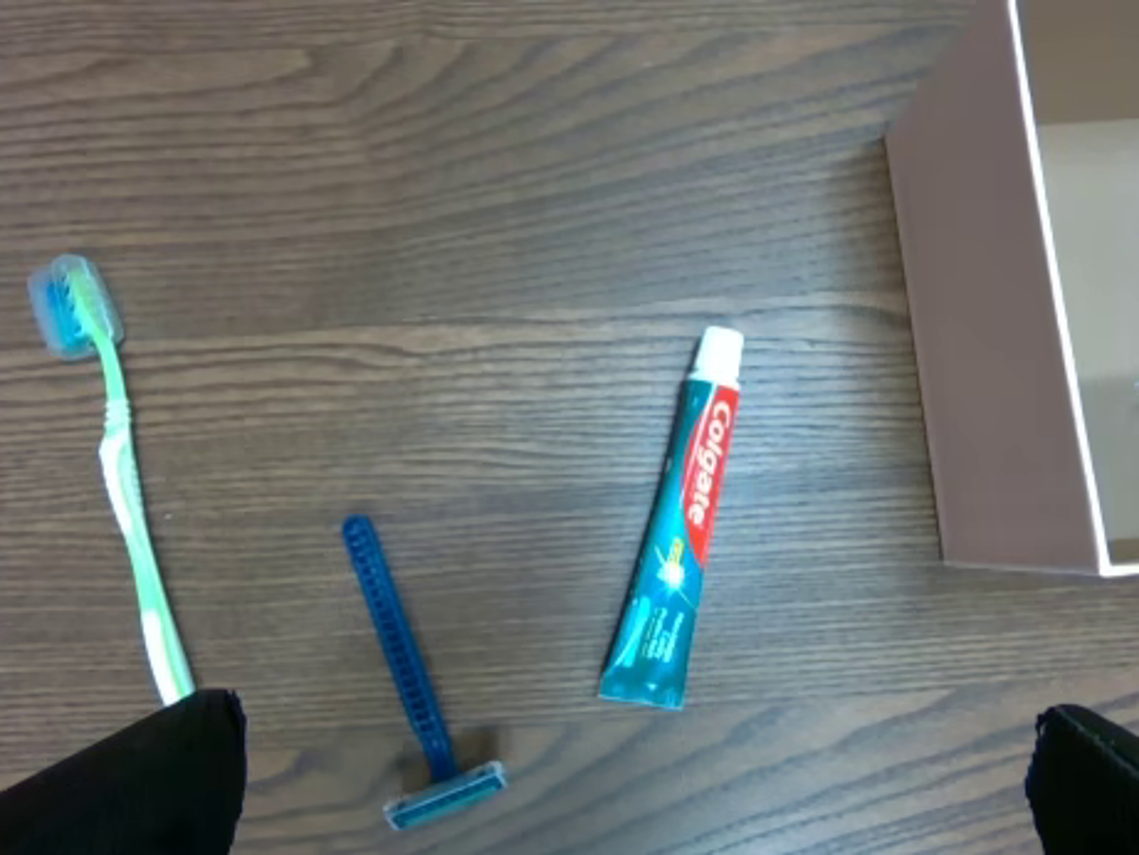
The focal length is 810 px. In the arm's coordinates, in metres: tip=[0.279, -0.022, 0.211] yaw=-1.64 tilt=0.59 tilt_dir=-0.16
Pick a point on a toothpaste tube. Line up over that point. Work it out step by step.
Toothpaste tube: at (680, 557)
Going straight down, the gripper lands at: (605, 609)
Error right in the image ≈ 0.028 m
Error up in the image ≈ 0.021 m
Image right, in the arm's axes = (cos(yaw), sin(yaw)) = (cos(-1.64), sin(-1.64)) = (-0.069, -0.998)
Image up, in the arm's axes = (-sin(yaw), cos(yaw)) = (0.998, -0.069)
Move = error right × image right + error up × image up = 0.028 × (-0.069, -0.998) + 0.021 × (0.998, -0.069) = (0.019, -0.029) m
Target = tip + move = (0.279, -0.022) + (0.019, -0.029) = (0.298, -0.051) m
Length of the move = √(0.019² + (-0.029)²) = 0.035 m
Already lined up (within 0.02 m)? 0.035 ≥ 0.02, so no
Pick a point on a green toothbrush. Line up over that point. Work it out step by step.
Green toothbrush: at (117, 483)
Going straight down, the gripper lands at: (605, 609)
Error right in the image ≈ -0.185 m
Error up in the image ≈ 0.046 m
Image right, in the arm's axes = (cos(yaw), sin(yaw)) = (cos(-1.64), sin(-1.64)) = (-0.069, -0.998)
Image up, in the arm's axes = (-sin(yaw), cos(yaw)) = (0.998, -0.069)
Move = error right × image right + error up × image up = -0.185 × (-0.069, -0.998) + 0.046 × (0.998, -0.069) = (0.059, 0.181) m
Target = tip + move = (0.279, -0.022) + (0.059, 0.181) = (0.338, 0.159) m
Length of the move = √(0.059² + 0.181²) = 0.190 m
Already lined up (within 0.02 m)? 0.190 ≥ 0.02, so no
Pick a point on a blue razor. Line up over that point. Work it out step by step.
Blue razor: at (408, 680)
Going straight down, the gripper lands at: (605, 609)
Error right in the image ≈ -0.072 m
Error up in the image ≈ -0.026 m
Image right, in the arm's axes = (cos(yaw), sin(yaw)) = (cos(-1.64), sin(-1.64)) = (-0.069, -0.998)
Image up, in the arm's axes = (-sin(yaw), cos(yaw)) = (0.998, -0.069)
Move = error right × image right + error up × image up = -0.072 × (-0.069, -0.998) + (-0.026) × (0.998, -0.069) = (-0.021, 0.074) m
Target = tip + move = (0.279, -0.022) + (-0.021, 0.074) = (0.258, 0.052) m
Length of the move = √((-0.021)² + 0.074²) = 0.077 m
Already lined up (within 0.02 m)? 0.077 ≥ 0.02, so no
